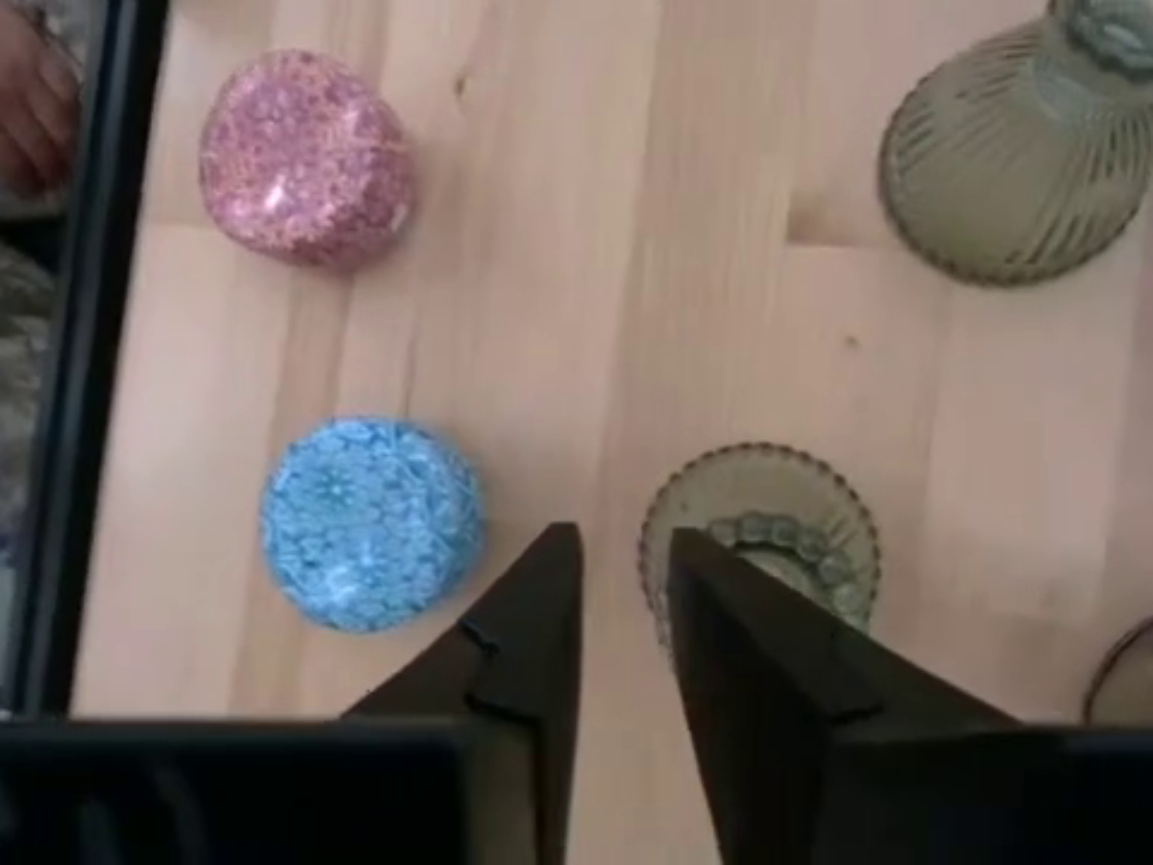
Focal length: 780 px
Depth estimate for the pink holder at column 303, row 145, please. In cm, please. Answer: 23.0 cm.
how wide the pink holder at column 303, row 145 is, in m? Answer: 0.066 m.
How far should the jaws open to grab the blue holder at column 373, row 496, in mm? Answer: 64 mm.
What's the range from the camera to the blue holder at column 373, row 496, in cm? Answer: 22.0 cm.
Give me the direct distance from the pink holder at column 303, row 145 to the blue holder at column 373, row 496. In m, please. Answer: 0.106 m.
